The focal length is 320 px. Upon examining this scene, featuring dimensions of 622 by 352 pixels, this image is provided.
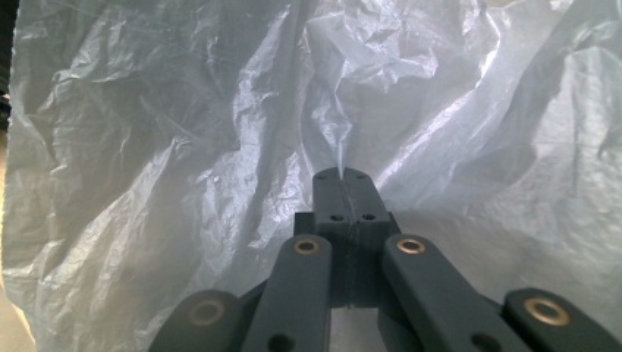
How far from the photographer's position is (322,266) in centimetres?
6.7

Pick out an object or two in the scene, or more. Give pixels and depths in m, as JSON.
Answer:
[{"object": "bag", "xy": [219, 147], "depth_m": 0.180}]

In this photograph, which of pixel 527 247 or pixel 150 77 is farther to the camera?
pixel 150 77

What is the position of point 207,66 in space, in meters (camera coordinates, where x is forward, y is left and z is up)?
(0.185, 0.060, 0.064)

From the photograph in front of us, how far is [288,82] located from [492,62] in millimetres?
110

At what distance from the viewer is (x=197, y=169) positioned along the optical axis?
18.1cm

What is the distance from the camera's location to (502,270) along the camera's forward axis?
0.144 m

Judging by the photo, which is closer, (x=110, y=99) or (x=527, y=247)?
(x=527, y=247)

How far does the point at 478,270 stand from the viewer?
0.147 m

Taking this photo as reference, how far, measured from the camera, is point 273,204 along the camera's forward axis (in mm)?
174

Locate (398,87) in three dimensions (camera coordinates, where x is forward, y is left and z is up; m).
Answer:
(0.167, -0.046, 0.047)

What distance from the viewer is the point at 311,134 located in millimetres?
172

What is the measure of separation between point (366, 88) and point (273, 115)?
0.052 meters

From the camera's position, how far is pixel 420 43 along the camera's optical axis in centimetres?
17.1

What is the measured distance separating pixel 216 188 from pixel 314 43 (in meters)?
0.097

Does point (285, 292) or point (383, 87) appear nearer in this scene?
point (285, 292)

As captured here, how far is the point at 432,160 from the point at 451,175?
1.3cm

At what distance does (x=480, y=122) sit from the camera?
0.165 meters
